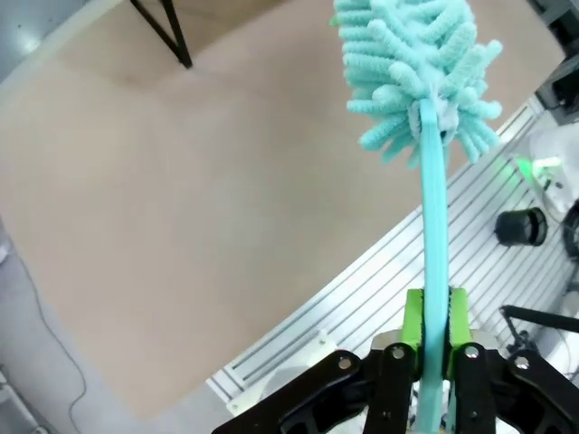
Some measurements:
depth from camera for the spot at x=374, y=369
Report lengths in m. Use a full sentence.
The z-distance from the camera to the spot at x=374, y=369 is 0.101 m.

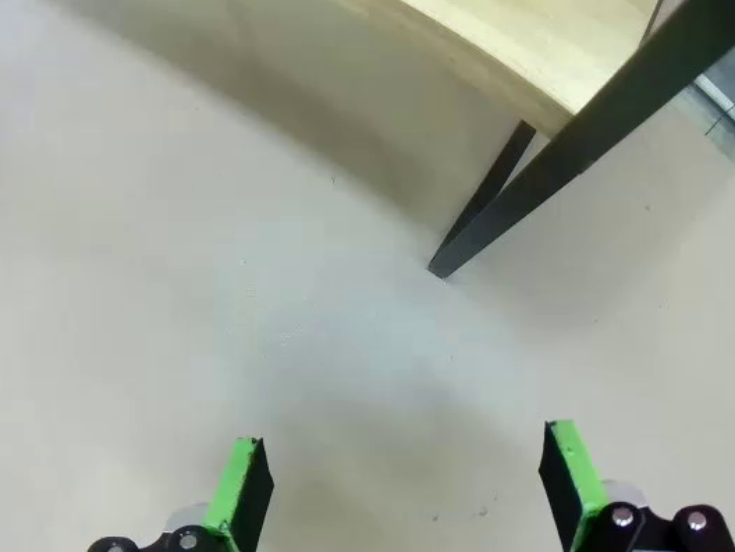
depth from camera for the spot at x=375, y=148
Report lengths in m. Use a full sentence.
The z-distance from the camera to the spot at x=375, y=148 is 0.249 m.

